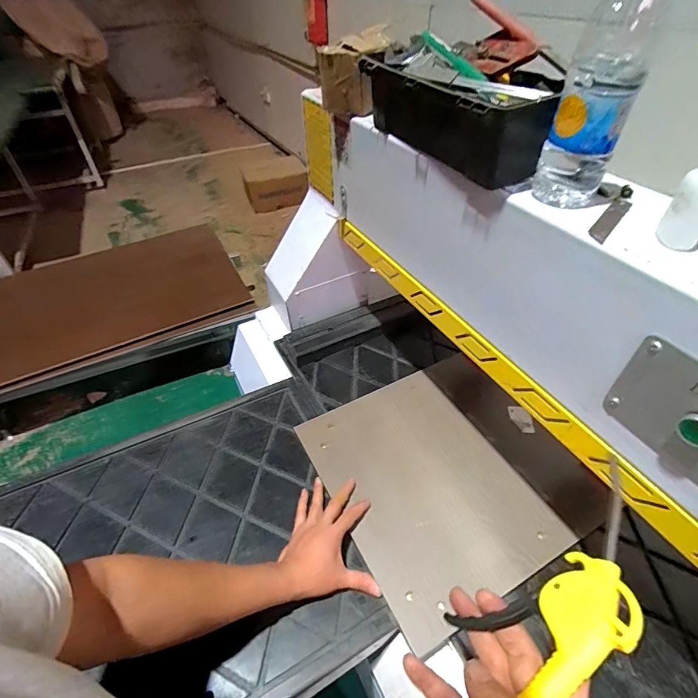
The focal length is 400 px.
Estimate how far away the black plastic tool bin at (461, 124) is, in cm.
51.7
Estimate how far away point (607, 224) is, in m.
0.396
